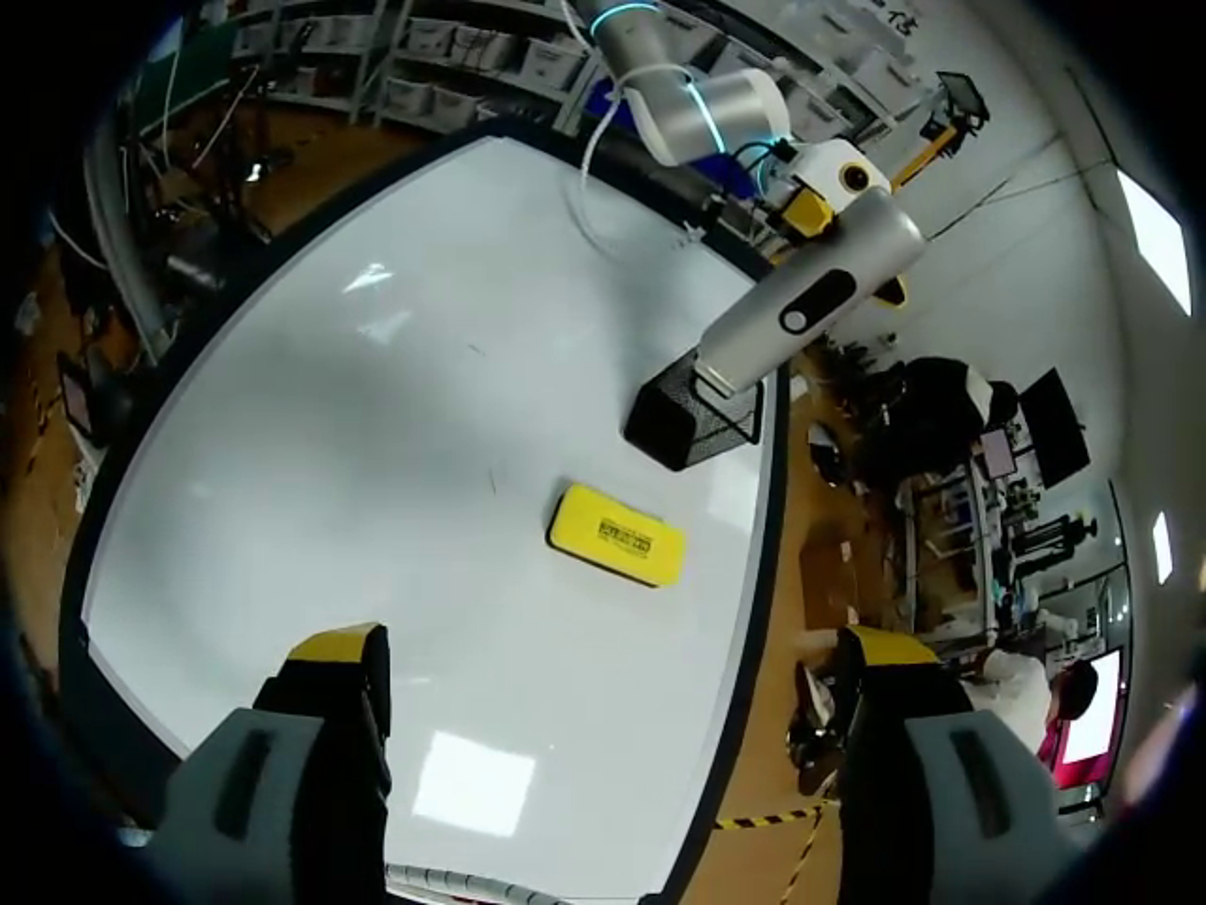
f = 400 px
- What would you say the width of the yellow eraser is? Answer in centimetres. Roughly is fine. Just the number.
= 5
